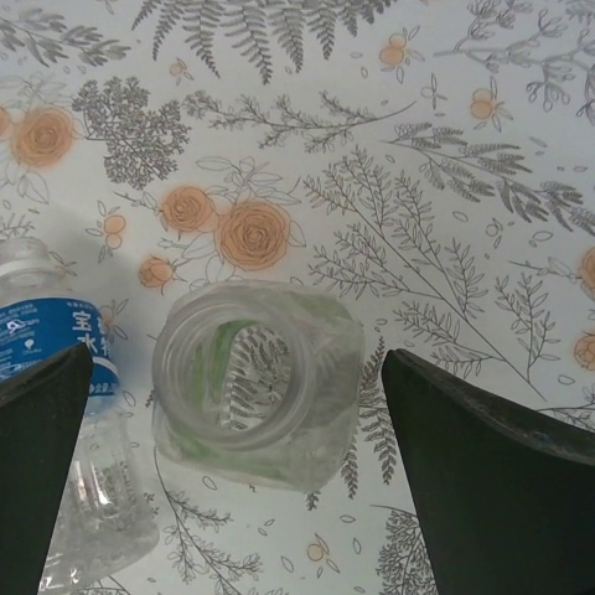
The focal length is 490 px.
If we keep only the pixel columns to the left of the blue-label bottle near (41, 332)'s center, is the green-tinted bottle near (257, 373)'s center kept?
=> no
Suppose the gripper grabbed at its current spot and missed the blue-label bottle near (41, 332); from the camera's view, was the miss to the left or right of the blue-label bottle near (41, 332)?
=> right
